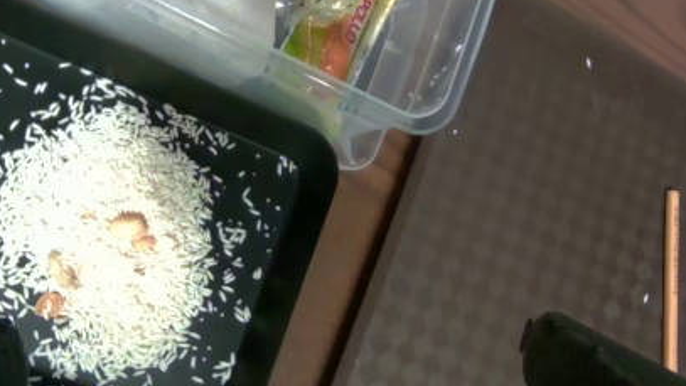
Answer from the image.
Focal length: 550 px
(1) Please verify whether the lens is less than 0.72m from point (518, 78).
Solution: Yes
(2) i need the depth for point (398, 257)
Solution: Roughly 0.348m
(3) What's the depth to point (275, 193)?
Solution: Roughly 0.324m
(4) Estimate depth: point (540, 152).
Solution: Roughly 0.395m
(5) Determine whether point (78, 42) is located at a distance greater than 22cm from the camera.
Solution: Yes
